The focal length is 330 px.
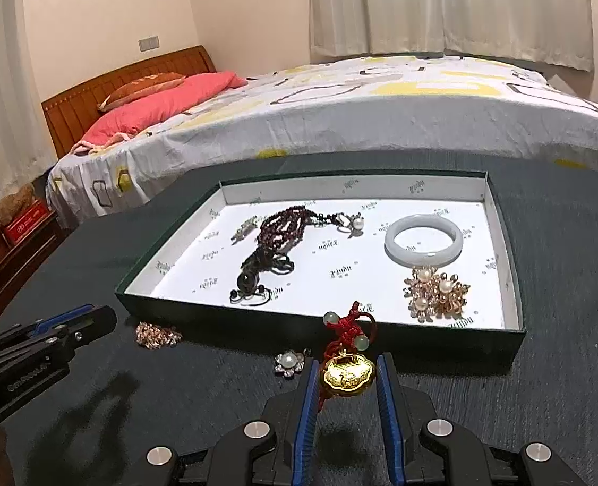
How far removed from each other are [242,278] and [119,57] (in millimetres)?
1993

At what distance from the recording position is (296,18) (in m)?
1.73

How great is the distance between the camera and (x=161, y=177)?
0.82 m

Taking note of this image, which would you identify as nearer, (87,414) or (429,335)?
(429,335)

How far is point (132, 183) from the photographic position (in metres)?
0.88

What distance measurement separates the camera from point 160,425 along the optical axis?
0.18 metres

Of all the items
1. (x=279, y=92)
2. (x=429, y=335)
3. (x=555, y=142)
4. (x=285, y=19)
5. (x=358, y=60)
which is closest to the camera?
(x=429, y=335)

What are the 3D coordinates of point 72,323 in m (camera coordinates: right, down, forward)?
(-0.141, 0.042, 0.160)

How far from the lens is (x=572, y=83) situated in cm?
120.5

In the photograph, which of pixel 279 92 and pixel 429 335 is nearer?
pixel 429 335

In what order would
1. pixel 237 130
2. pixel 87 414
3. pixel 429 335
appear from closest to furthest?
pixel 429 335
pixel 87 414
pixel 237 130

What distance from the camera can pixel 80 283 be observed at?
0.38 metres

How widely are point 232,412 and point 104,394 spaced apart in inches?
5.10

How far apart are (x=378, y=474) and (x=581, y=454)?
0.378ft

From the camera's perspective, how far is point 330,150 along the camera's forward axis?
1.969 ft

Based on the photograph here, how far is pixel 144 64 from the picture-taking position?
63.86 inches

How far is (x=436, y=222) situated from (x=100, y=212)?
113.0 centimetres

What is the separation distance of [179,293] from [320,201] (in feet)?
0.60

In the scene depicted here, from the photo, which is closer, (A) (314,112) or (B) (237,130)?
(A) (314,112)

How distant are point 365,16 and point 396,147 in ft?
4.97

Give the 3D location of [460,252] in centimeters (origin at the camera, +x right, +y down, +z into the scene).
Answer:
(13.4, 0.5, 24.8)

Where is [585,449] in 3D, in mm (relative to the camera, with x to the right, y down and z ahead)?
(150, 106, 94)

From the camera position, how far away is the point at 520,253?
0.23 meters
